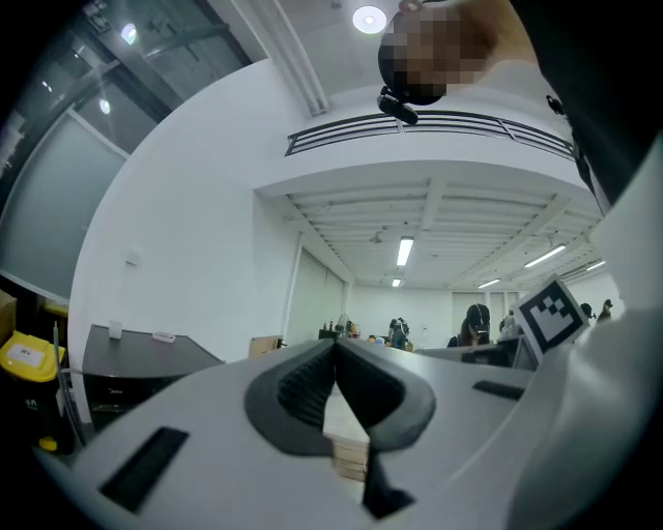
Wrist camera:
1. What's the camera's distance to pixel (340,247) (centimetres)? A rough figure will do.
352 centimetres
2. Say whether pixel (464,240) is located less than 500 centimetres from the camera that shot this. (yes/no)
Yes
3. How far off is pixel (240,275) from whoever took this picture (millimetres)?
1485 millimetres
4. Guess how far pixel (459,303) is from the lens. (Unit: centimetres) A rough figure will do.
504 centimetres
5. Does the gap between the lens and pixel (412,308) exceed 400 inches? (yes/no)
No
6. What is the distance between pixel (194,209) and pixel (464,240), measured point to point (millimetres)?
3728 millimetres
